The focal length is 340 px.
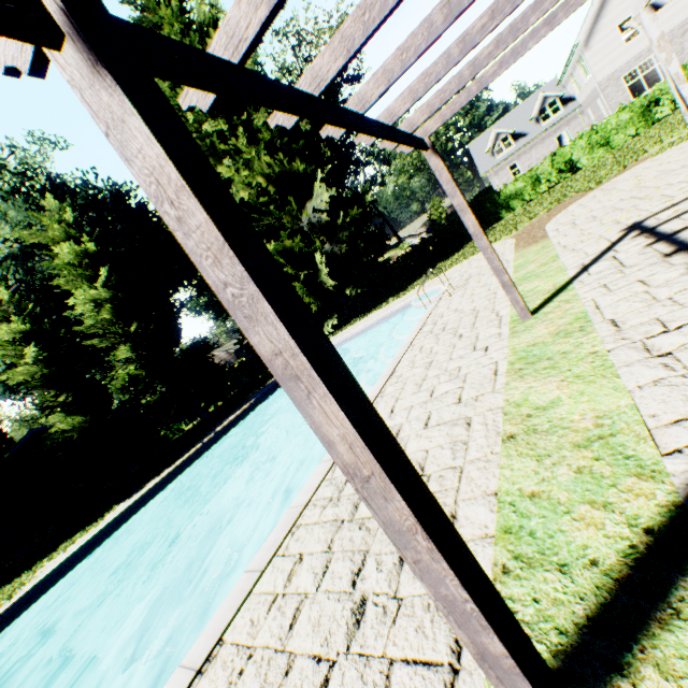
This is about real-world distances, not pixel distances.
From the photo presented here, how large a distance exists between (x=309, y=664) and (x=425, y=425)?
253 cm

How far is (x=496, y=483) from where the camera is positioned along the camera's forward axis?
2.66m

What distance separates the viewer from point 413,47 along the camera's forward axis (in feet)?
8.58

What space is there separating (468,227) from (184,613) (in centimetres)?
1098

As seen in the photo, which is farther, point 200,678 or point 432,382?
point 432,382

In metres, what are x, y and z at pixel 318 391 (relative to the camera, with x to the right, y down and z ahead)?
(-0.08, 0.15, 1.10)

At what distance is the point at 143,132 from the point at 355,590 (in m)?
2.95

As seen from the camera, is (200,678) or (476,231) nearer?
(200,678)

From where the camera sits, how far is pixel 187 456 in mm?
13125

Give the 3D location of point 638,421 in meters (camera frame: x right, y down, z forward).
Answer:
(2.04, 0.54, 2.39)

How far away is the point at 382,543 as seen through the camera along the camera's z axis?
2809 mm

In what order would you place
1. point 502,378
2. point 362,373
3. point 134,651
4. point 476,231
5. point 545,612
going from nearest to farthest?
point 545,612 < point 502,378 < point 476,231 < point 134,651 < point 362,373

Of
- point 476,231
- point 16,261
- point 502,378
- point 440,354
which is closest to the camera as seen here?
point 502,378

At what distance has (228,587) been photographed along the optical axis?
8492mm

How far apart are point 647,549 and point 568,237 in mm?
8524

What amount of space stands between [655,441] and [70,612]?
13.5 metres

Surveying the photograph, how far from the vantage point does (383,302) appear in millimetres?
21672

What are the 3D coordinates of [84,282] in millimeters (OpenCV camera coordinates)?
(-15448, -3678, 20469)

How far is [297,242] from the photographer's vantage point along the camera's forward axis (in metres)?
20.9

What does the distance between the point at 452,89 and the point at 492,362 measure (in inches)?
130

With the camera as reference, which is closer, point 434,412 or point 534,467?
point 534,467

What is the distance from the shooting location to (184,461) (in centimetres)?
1300

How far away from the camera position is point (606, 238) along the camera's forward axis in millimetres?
6465
